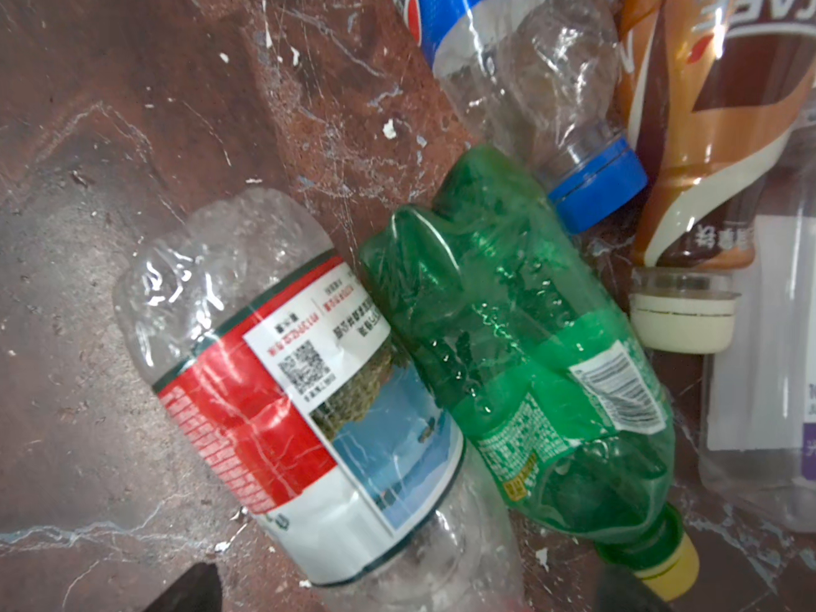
Prompt: How far should the end effector advance along its axis to be level with the green bottle seen at [519, 367] (inches)? Roughly is fine.
Response: 2 inches.

Prompt: Camera view: the green bottle seen at [519, 367] left or right of the gripper?
Response: Right.

Prompt: The red-label bottle seen at [298, 406], relative to the gripper: left side or right side?
Response: Left.

